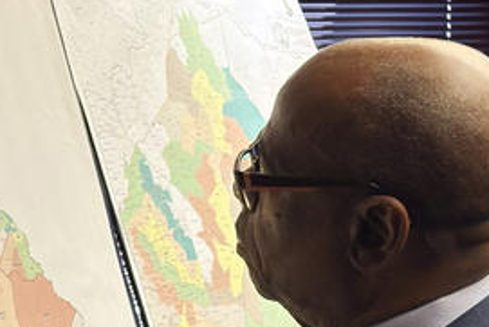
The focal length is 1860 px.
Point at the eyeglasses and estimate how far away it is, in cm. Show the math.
Pixel: (287, 181)
Edges: (235, 174), (379, 190)
Size in pixels = sqrt((379 - 235)**2 + (190 - 174)**2) = 145 px
True size ~ 12.5 cm
Distance = focal length * true size / size in pixels = 1860 * 12.5 / 145 = 160.3 cm
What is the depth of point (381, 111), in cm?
147.3
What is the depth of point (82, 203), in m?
2.057
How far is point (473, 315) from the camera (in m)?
1.498
